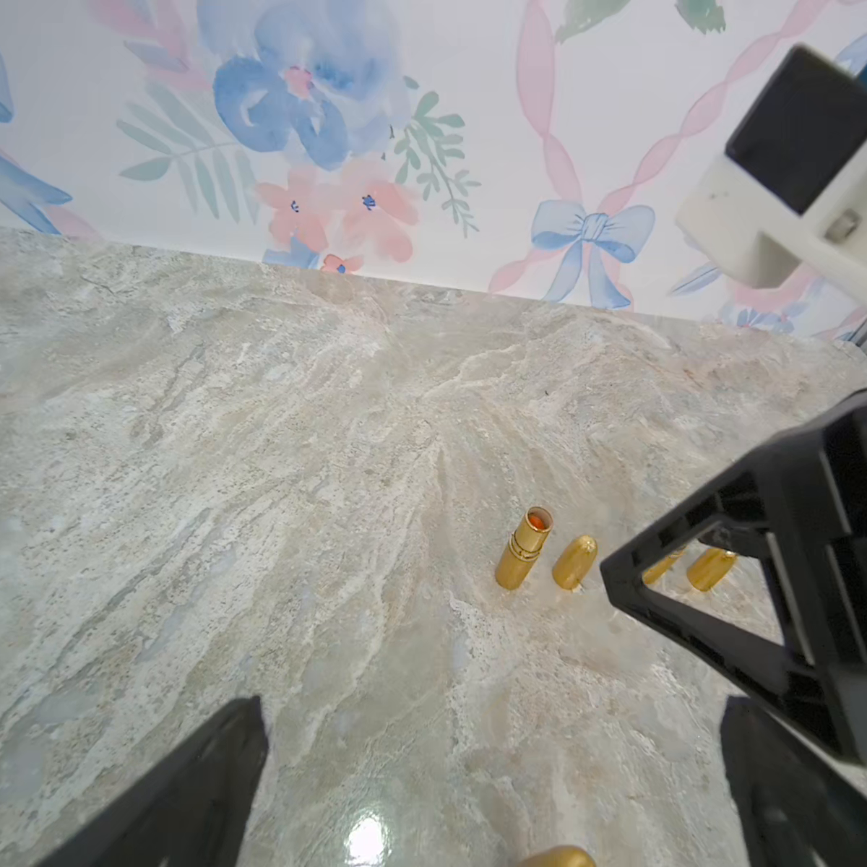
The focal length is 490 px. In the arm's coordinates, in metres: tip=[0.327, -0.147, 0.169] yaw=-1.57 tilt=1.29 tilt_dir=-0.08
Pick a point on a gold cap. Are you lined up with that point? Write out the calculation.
Gold cap: pixel (578, 558)
Spot straight below the gripper: (393, 857)
Gap right in the image ≈ 0.090 m
Gap up in the image ≈ 0.134 m
Image right, in the arm's axes = (cos(yaw), sin(yaw)) = (cos(-1.57), sin(-1.57)) = (0.001, -1.000)
Image up, in the arm's axes = (-sin(yaw), cos(yaw)) = (1.000, 0.001)
Move = gap right * image right + gap up * image up = 0.090 * (0.001, -1.000) + 0.134 * (1.000, 0.001) = (0.134, -0.090) m
Target = tip + move = (0.327, -0.147) + (0.134, -0.090) = (0.461, -0.237) m
Length of the move = sqrt(0.134^2 + (-0.090)^2) = 0.161 m
Lined up (within 0.02 m)? 0.161 >= 0.02, so no
